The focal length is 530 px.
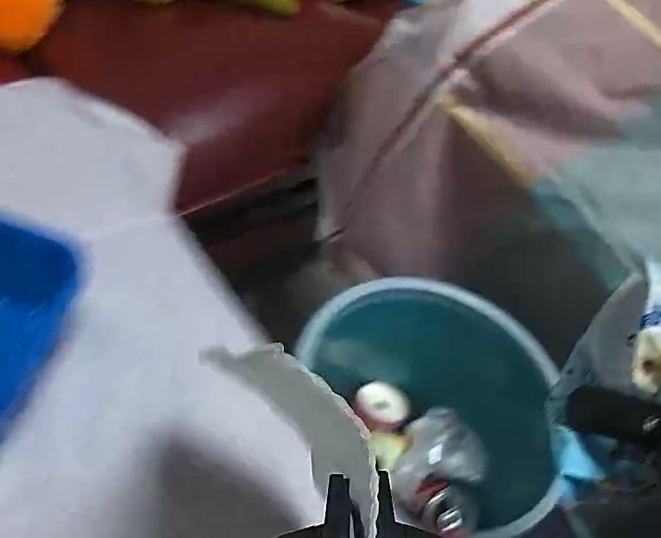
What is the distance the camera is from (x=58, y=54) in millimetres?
651

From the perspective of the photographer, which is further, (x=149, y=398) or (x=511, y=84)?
(x=511, y=84)

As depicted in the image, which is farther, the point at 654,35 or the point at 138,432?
the point at 654,35

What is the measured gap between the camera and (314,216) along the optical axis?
0.860 m

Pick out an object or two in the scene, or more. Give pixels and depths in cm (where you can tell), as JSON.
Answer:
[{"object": "teal bin", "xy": [505, 350], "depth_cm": 46.1}, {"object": "white paper towel", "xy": [317, 406]}, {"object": "cloth-covered table", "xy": [91, 488], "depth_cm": 21.5}]

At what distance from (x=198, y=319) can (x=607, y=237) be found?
0.323 metres

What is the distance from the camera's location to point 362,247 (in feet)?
1.777

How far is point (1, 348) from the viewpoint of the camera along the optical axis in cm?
25.0

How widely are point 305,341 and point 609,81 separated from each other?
1.171ft

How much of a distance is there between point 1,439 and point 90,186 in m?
0.197

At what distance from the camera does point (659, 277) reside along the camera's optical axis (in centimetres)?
19.2

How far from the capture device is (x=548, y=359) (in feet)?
1.518

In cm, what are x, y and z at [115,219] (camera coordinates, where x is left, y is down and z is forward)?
(14.4, -3.7, 33.6)

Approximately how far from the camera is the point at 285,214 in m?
0.796

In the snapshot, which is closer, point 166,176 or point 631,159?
point 631,159

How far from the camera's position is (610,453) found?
6.91 inches

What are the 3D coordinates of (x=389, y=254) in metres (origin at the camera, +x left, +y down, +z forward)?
(-0.060, -0.015, 0.537)

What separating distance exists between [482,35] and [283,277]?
652 millimetres
